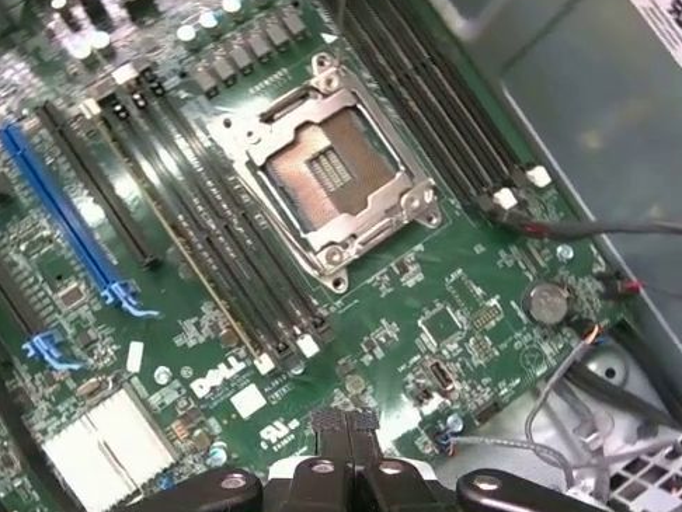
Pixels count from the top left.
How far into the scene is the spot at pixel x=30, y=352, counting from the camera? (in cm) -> 23.4
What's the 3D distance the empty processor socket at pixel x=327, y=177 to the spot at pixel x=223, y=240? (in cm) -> 5.9
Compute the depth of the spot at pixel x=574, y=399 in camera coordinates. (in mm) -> 295
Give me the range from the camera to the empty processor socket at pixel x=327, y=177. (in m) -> 0.270
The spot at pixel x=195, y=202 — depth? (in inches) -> 10.3
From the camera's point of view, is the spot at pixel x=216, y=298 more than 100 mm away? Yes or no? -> Yes
